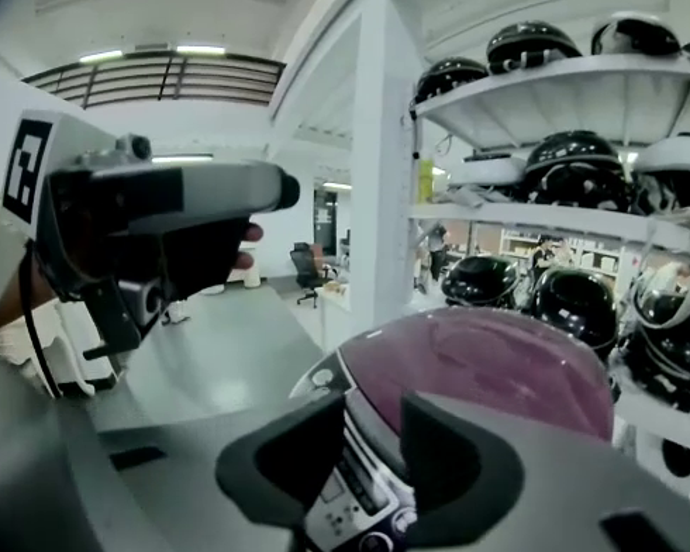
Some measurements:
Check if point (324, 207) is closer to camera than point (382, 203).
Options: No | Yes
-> No
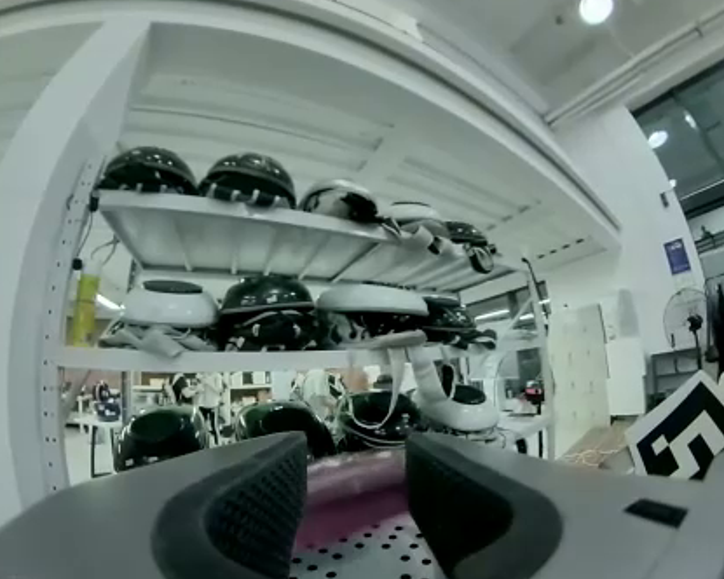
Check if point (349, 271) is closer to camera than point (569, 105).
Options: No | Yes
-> Yes
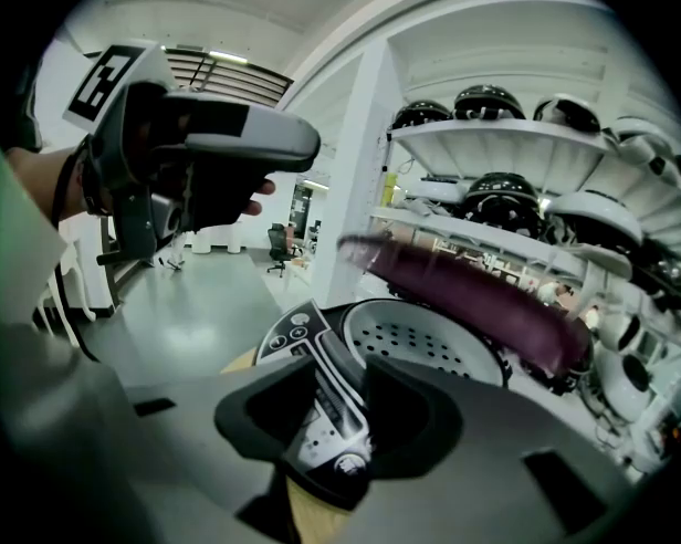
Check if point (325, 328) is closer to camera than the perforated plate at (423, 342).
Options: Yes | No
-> Yes
